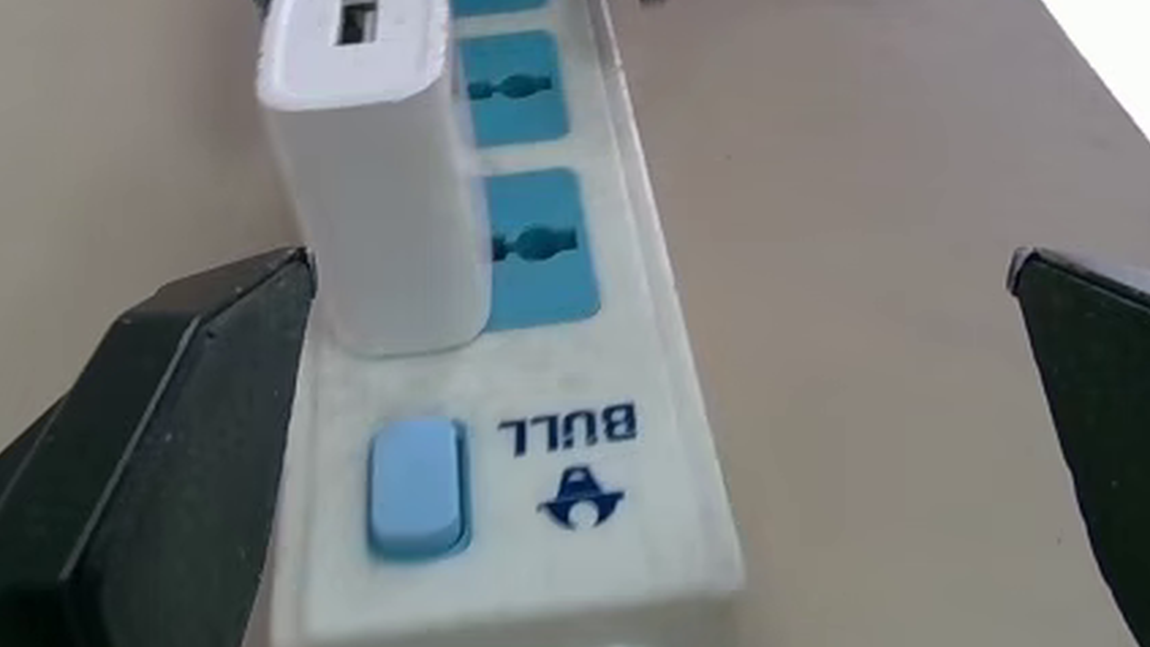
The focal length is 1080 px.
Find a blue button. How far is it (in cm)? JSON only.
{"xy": [417, 487], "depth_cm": 13.6}
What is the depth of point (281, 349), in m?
0.092
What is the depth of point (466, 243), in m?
0.144
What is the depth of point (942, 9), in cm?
25.8
